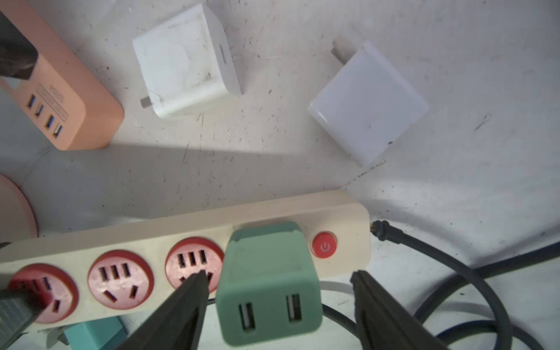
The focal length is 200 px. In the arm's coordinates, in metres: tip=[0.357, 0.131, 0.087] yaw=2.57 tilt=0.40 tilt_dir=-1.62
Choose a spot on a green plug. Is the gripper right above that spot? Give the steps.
Green plug: at (269, 306)
Spot straight below the gripper: (278, 283)
Error right in the picture ≈ 0.001 m
Error up in the picture ≈ 0.003 m
Picture right, in the arm's axes = (cos(yaw), sin(yaw)) = (cos(2.57), sin(2.57)) = (-0.841, 0.541)
Picture up, in the arm's axes = (-sin(yaw), cos(yaw)) = (-0.541, -0.841)
Move = error right * picture right + error up * picture up = 0.001 * (-0.841, 0.541) + 0.003 * (-0.541, -0.841) = (-0.002, -0.002) m
Goal = tip + move = (0.357, 0.131) + (-0.002, -0.002) = (0.355, 0.129) m
Distance to move = sqrt((-0.002)^2 + (-0.002)^2) = 0.003 m
Lined up (within 0.02 m)? 0.003 < 0.02, so yes
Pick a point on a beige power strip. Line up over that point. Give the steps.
Beige power strip: at (325, 212)
Spot straight below the gripper: (278, 283)
Error right in the picture ≈ 0.022 m
Error up in the picture ≈ 0.025 m
Picture right, in the arm's axes = (cos(yaw), sin(yaw)) = (cos(2.57), sin(2.57)) = (-0.841, 0.541)
Picture up, in the arm's axes = (-sin(yaw), cos(yaw)) = (-0.541, -0.841)
Move = error right * picture right + error up * picture up = 0.022 * (-0.841, 0.541) + 0.025 * (-0.541, -0.841) = (-0.032, -0.009) m
Goal = tip + move = (0.357, 0.131) + (-0.032, -0.009) = (0.325, 0.122) m
Distance to move = sqrt((-0.032)^2 + (-0.009)^2) = 0.033 m
Lined up before the move (within 0.02 m)? 0.033 >= 0.02, so no
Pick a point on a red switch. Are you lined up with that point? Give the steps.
Red switch: at (323, 246)
Spot straight below the gripper: (278, 283)
Error right in the picture ≈ 0.022 m
Error up in the picture ≈ 0.006 m
Picture right, in the arm's axes = (cos(yaw), sin(yaw)) = (cos(2.57), sin(2.57)) = (-0.841, 0.541)
Picture up, in the arm's axes = (-sin(yaw), cos(yaw)) = (-0.541, -0.841)
Move = error right * picture right + error up * picture up = 0.022 * (-0.841, 0.541) + 0.006 * (-0.541, -0.841) = (-0.022, 0.007) m
Goal = tip + move = (0.357, 0.131) + (-0.022, 0.007) = (0.335, 0.138) m
Distance to move = sqrt((-0.022)^2 + 0.007^2) = 0.023 m
Lined up (within 0.02 m)? 0.023 >= 0.02, so no
